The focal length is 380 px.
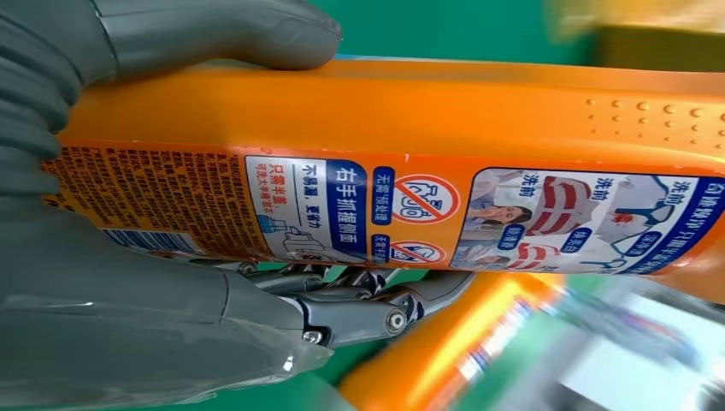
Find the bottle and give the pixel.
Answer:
[410,112]

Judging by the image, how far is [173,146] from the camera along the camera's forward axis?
98mm
